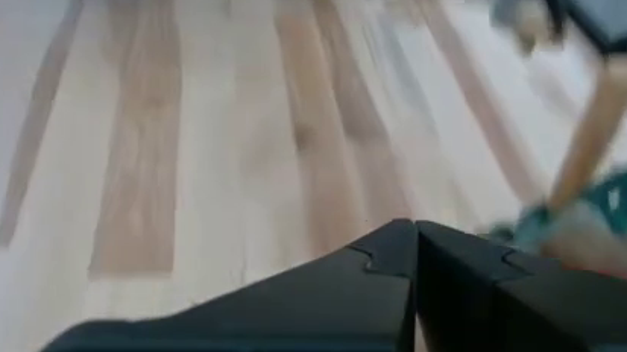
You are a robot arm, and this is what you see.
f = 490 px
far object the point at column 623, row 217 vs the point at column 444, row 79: The point at column 444, row 79
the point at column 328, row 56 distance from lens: 49 cm
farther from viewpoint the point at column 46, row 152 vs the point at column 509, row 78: The point at column 509, row 78
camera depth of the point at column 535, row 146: 44 cm
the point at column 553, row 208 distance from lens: 25 cm
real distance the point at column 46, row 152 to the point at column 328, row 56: 26 cm
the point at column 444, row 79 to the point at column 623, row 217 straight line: 31 cm
